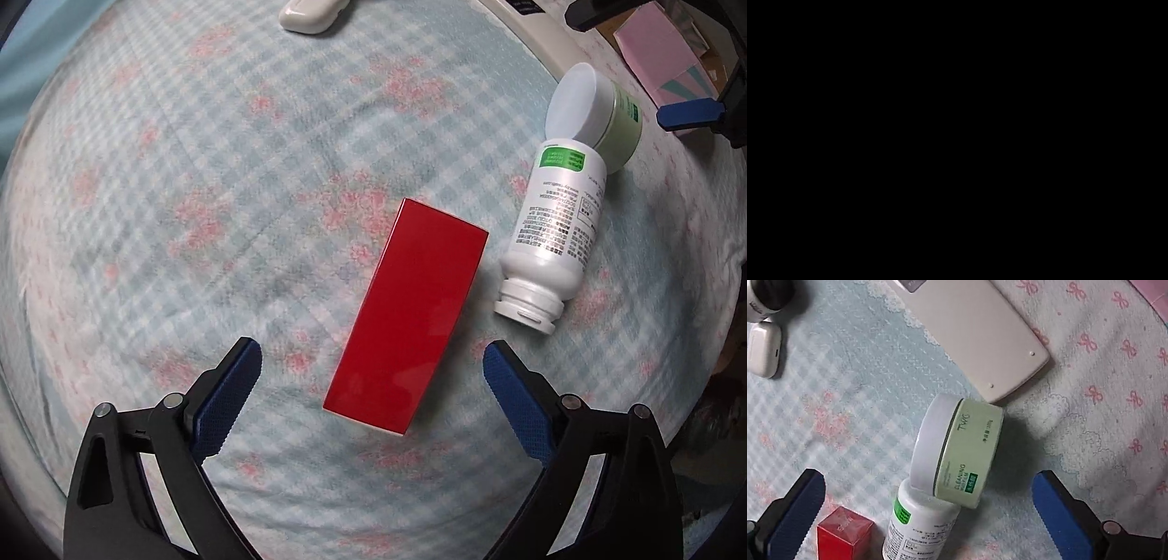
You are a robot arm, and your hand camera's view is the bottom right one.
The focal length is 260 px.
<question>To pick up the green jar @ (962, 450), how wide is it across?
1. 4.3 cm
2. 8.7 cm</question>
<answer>1</answer>
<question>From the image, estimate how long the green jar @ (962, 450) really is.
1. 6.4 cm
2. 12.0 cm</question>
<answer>1</answer>
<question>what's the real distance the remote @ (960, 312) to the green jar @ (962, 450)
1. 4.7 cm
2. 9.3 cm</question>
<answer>2</answer>
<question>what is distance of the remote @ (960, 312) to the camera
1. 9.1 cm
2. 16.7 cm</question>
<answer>2</answer>
